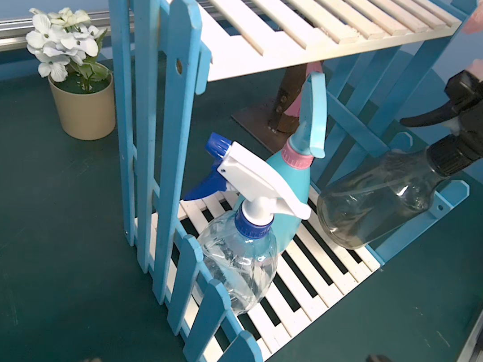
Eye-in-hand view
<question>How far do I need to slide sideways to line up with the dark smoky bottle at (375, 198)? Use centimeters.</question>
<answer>right 14.9 centimetres</answer>
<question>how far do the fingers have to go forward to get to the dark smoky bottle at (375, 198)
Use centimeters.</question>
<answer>21.4 centimetres</answer>
